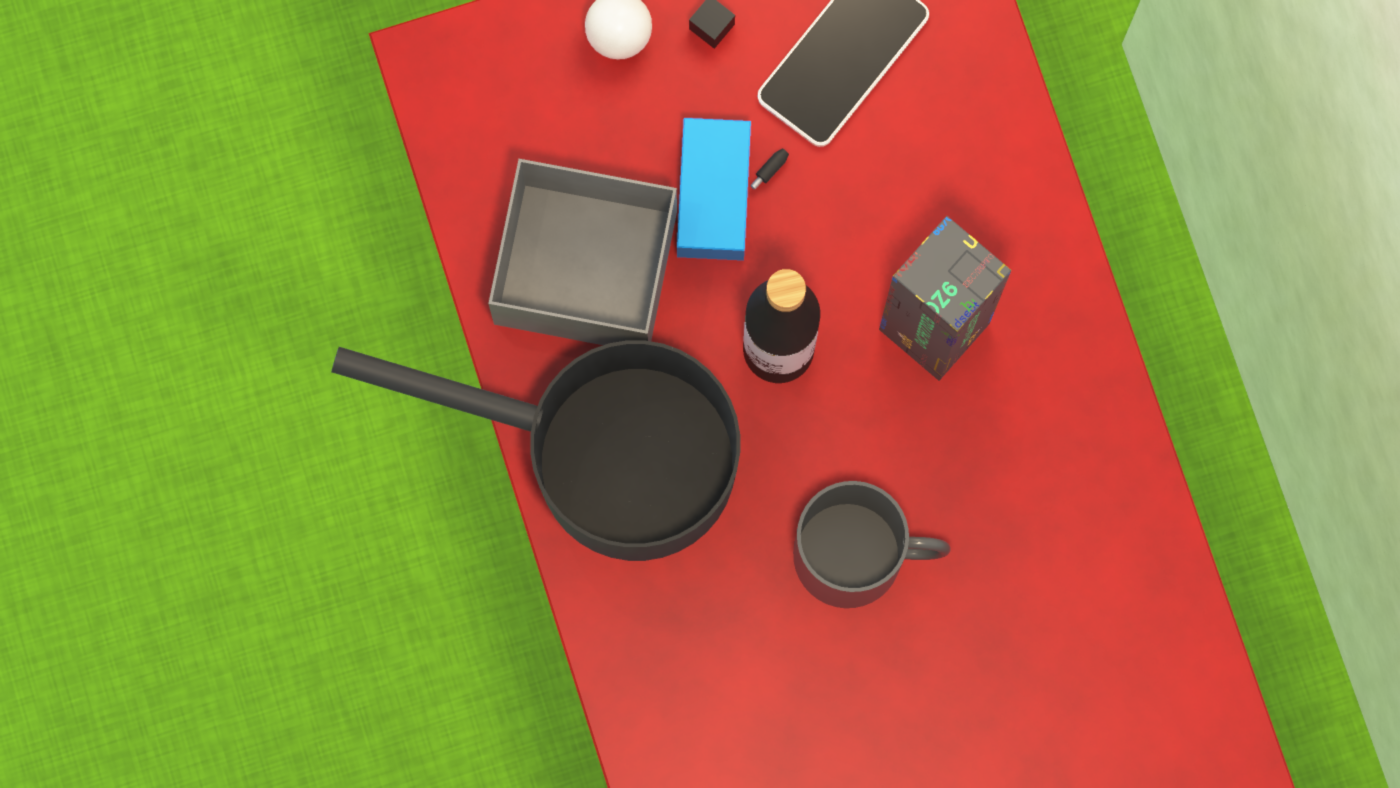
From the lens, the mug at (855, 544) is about nine feet away.
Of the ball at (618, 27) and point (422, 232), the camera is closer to the ball at (618, 27).
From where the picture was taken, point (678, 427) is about ten feet away.
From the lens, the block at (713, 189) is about ten feet away.
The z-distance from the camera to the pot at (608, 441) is ten feet.
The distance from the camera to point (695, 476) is nine feet.
